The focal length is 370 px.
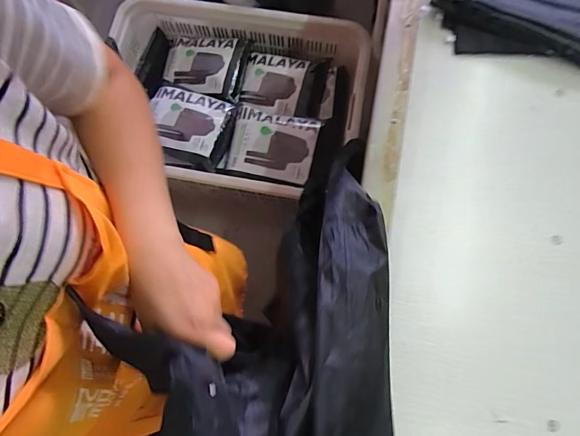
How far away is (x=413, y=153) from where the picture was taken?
564mm

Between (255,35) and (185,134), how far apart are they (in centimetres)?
40.9

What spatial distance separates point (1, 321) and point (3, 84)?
141 mm

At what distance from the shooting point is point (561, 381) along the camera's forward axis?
1.577 ft

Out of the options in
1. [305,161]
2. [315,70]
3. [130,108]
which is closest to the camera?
[130,108]

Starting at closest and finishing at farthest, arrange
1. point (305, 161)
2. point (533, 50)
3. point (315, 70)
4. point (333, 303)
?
1. point (333, 303)
2. point (533, 50)
3. point (305, 161)
4. point (315, 70)

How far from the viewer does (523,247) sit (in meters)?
0.527

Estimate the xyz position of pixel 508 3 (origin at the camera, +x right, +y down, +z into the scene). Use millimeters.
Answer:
(356, -348, 596)

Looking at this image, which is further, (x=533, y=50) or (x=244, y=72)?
(x=244, y=72)

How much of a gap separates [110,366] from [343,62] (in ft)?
3.766

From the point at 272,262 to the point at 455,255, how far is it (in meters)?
0.818

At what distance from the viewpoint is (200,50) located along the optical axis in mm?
1220

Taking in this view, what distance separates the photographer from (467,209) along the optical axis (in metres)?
0.543

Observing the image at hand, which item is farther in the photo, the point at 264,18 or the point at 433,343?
the point at 264,18

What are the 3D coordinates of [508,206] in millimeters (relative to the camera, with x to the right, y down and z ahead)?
(326, -17, 545)

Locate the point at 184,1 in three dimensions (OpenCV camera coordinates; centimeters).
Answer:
(-33.3, -68.1, 115.0)

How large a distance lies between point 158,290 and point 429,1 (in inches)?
24.40

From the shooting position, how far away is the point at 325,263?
462mm

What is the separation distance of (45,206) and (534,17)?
28.59 inches

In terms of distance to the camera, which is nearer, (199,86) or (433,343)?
(433,343)

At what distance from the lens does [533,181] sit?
0.551m

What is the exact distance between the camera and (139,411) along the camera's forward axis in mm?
457

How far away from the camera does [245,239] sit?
1.295m
